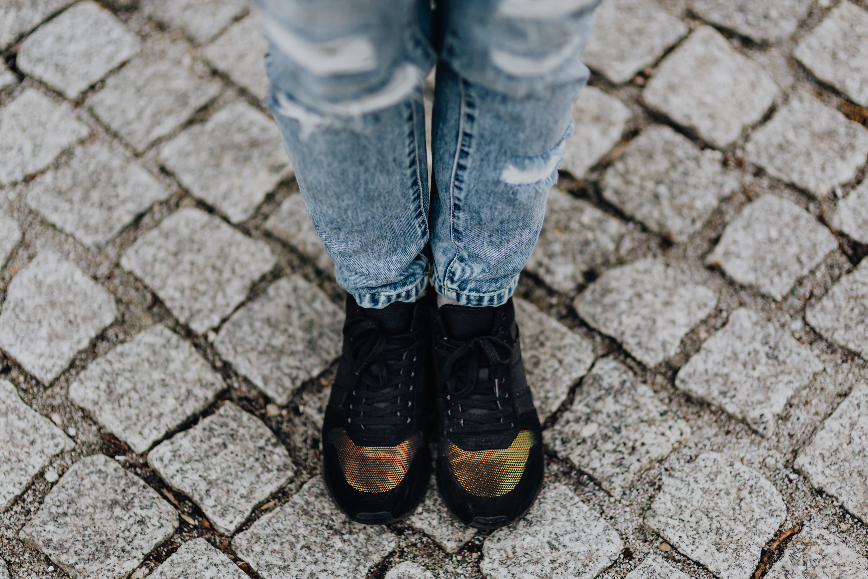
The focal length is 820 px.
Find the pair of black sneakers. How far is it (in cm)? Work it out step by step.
Pixel: (424, 402)
Opposite edges: (351, 296), (488, 527)
Size in the image = √((488 - 351)² + (527 - 296)²) = 269 px
Real size ≈ 26.0 cm
Depth = focal length × real size / size in the image = 820 × 26.0 / 269 = 79.3 cm
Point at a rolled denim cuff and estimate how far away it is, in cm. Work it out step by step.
Pixel: (477, 295)
Opposite edges: (434, 289), (511, 294)
Size in the image = √((511 - 434)² + (294 - 289)²) = 77 px
Real size ≈ 7.1 cm
Depth = focal length × real size / size in the image = 820 × 7.1 / 77 = 75.6 cm
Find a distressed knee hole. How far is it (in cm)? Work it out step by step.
Pixel: (325, 52)
Opposite edges: (266, 34), (376, 63)
Size in the image = √((376 - 266)² + (63 - 34)²) = 114 px
Real size ≈ 7.4 cm
Depth = focal length × real size / size in the image = 820 × 7.4 / 114 = 53.2 cm
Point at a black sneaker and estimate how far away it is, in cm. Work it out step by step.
Pixel: (483, 417)
Opposite edges: (471, 307), (497, 526)
Size in the image = √((497 - 471)² + (526 - 307)²) = 221 px
Real size ≈ 21.2 cm
Depth = focal length × real size / size in the image = 820 × 21.2 / 221 = 78.7 cm
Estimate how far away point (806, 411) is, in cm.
85.9
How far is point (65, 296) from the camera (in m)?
0.916
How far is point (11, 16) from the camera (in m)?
1.086
